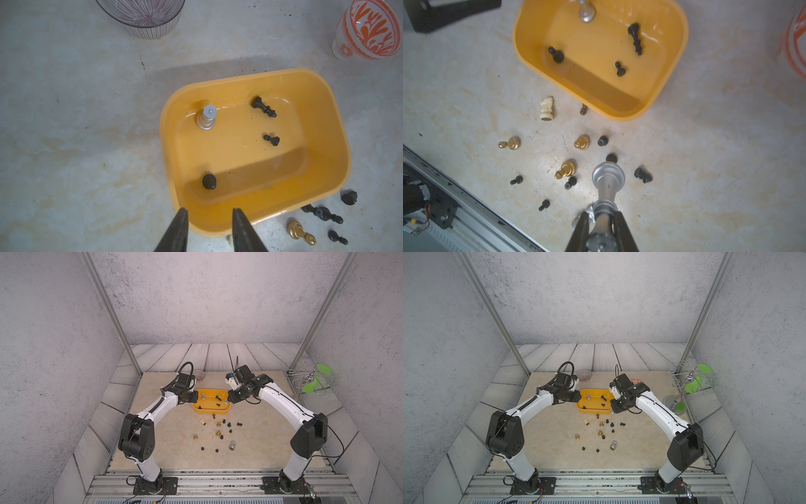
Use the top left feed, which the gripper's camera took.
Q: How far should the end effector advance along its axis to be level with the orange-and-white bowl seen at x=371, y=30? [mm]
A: Around 270 millimetres forward.
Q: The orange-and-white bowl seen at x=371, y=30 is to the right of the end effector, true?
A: yep
